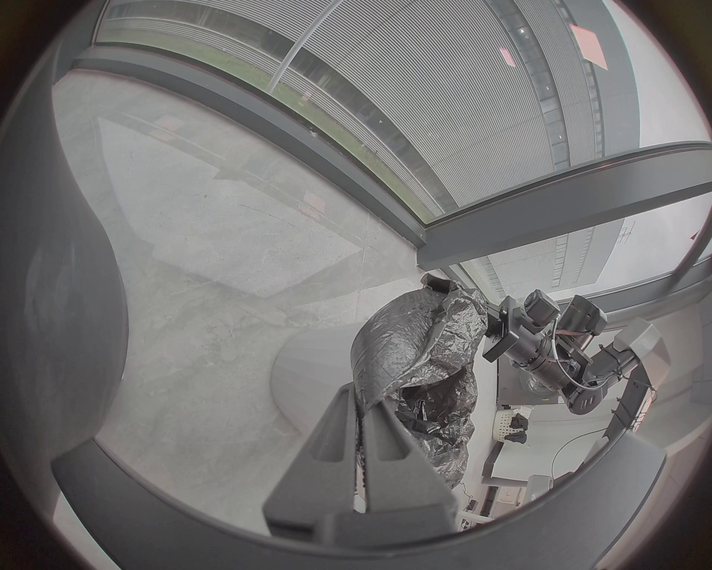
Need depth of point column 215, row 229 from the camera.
26.6 cm
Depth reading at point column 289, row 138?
36.3 cm
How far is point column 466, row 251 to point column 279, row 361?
60.1 cm
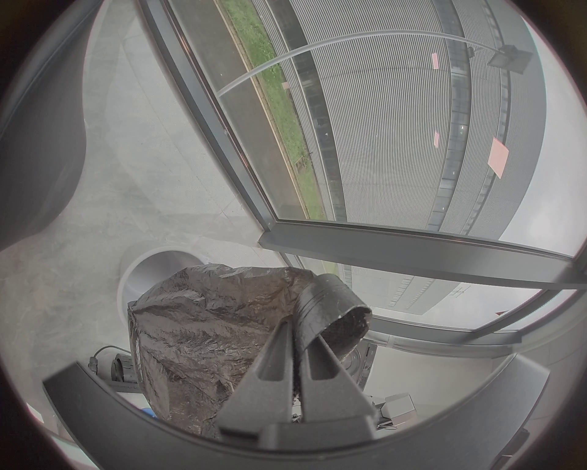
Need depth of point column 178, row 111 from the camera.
37.4 cm
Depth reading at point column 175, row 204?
44.7 cm
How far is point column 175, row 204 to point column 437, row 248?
97.3 cm
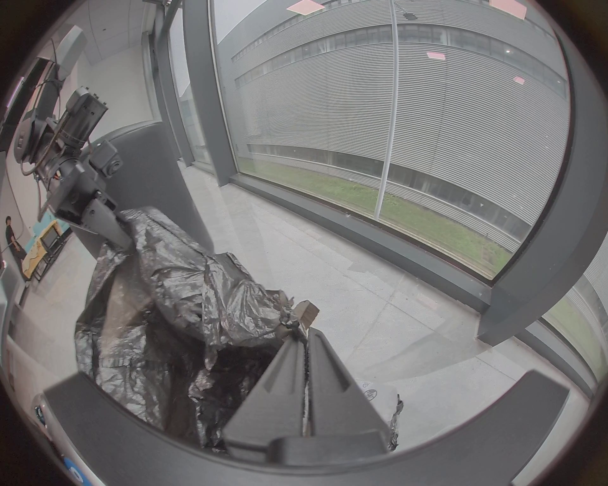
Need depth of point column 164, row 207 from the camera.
28.3 cm
